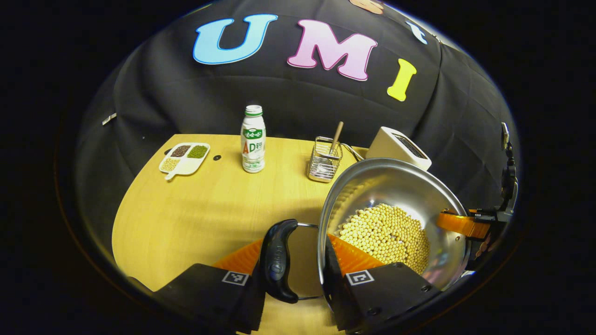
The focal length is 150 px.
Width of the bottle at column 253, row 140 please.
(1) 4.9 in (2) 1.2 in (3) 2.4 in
3
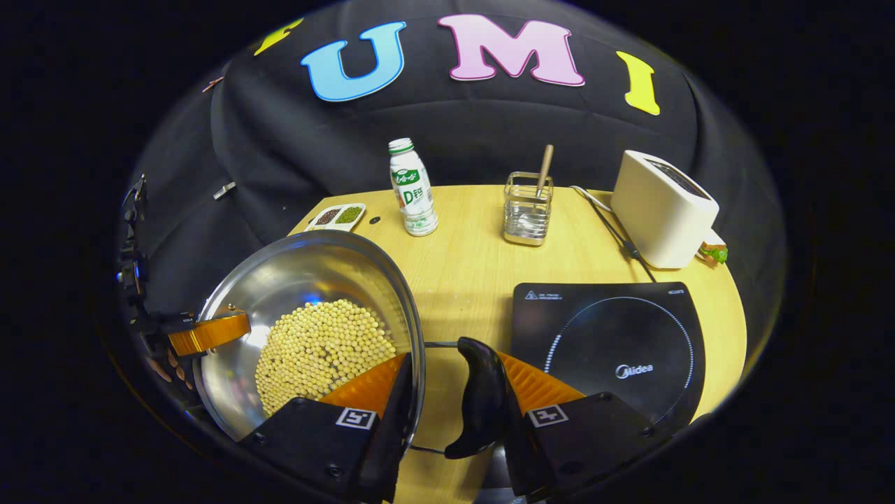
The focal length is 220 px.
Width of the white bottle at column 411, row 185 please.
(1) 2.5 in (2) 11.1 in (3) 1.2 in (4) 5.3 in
1
